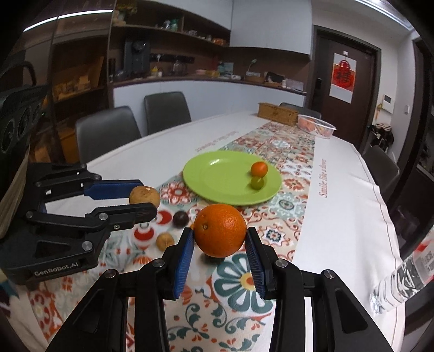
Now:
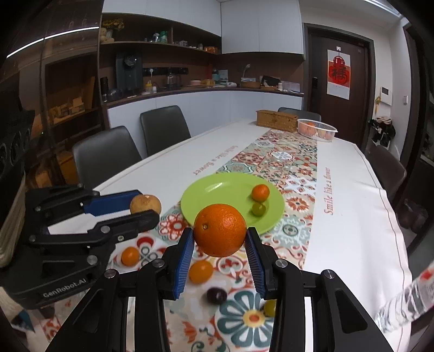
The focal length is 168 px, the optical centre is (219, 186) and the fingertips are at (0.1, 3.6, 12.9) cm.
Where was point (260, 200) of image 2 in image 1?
[259, 175]
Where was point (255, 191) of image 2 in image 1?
[254, 167]
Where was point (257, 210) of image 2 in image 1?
[256, 183]
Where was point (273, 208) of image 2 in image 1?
[270, 184]
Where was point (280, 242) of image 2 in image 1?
[276, 214]
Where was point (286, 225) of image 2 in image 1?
[282, 200]
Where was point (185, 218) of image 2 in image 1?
[186, 185]
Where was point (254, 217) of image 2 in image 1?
[252, 190]
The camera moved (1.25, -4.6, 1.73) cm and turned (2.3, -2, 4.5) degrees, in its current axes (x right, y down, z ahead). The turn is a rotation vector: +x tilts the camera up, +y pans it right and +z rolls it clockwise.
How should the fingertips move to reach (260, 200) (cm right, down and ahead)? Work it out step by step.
Match in image 1: (259, 175)
Lens distortion: small
Corrected for the turn = (259, 175) rotated by (-2.3, 2, -4.5) degrees = (264, 178)
Parallax in y = 178 - 200 = -22 px
Pixels from centre = 178 - 186 = -8 px
Depth = (focal length * move down - pixels from centre * move ahead) / parallax = (168 * (-4.6) - (-8) * 1.73) / (-22) = (-772.8 - (-13.84)) / (-22) = -758.96 / (-22) = 34.5 cm
Right of the camera: about 8.7 cm
Down from the camera: about 3.0 cm
Offset = (right, down, depth) - fingertips = (8.7, 3.0, 34.5) - (0.1, 3.6, 12.9) = (8.6, -0.6, 21.6) cm
Between the fingers? no
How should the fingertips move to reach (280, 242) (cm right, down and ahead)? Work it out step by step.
Match in image 1: (276, 214)
Lens distortion: too large to triangulate
Depth: about 27.4 cm
Right of the camera: about 10.8 cm
Down from the camera: about 10.0 cm
Offset = (right, down, depth) - fingertips = (10.8, 10.0, 27.4) - (0.1, 3.6, 12.9) = (10.7, 6.4, 14.5) cm
Between the fingers? no
